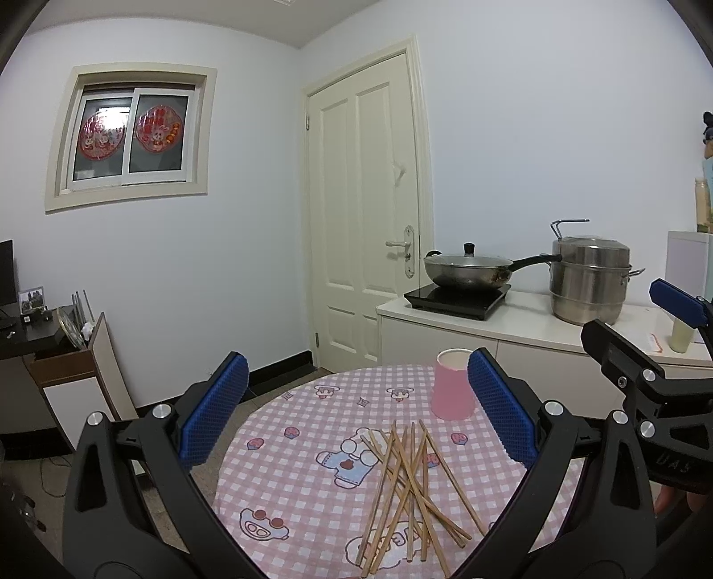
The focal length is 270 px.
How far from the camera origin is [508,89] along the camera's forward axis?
831 millimetres

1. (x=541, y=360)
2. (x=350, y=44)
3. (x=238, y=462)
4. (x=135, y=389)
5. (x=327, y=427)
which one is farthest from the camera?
(x=350, y=44)

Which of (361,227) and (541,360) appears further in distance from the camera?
(361,227)

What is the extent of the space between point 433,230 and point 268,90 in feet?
4.783

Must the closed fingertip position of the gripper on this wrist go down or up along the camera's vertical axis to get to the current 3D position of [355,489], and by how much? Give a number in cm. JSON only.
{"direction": "down", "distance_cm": 24.3}

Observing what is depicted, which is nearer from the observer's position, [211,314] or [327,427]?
[327,427]

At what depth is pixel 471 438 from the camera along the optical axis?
0.354 m

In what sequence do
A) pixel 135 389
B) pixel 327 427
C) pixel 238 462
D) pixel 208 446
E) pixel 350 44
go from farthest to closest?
pixel 350 44 → pixel 135 389 → pixel 327 427 → pixel 238 462 → pixel 208 446

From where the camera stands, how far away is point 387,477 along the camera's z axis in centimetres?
29.6

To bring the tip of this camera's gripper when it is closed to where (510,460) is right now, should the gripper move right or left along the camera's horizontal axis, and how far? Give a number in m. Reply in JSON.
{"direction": "right", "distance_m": 0.220}

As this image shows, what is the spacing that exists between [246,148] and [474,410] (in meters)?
1.733

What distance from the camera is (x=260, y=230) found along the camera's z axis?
1.634 meters

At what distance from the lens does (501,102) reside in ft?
2.857

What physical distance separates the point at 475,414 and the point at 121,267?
1590 mm

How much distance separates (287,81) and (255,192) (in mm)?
899

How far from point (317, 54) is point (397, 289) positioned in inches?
68.62

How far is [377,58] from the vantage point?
121.0 cm

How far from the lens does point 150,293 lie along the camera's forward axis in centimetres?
116.9

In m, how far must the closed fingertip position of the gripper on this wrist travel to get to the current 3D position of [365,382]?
0.467

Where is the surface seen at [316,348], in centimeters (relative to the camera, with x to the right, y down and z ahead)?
(-29.9, 53.4, 192.8)

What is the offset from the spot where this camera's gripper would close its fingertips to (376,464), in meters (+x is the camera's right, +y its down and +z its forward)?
(0.026, 0.234, 0.193)

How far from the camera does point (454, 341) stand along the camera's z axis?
2.274 feet

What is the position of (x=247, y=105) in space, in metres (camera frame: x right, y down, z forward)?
(-0.710, -1.086, 1.439)

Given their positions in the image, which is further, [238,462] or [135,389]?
[135,389]

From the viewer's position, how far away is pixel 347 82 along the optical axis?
1395 millimetres

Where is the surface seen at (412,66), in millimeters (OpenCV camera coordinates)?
(276, -1050, 1084)

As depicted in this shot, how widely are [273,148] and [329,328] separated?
1244 millimetres
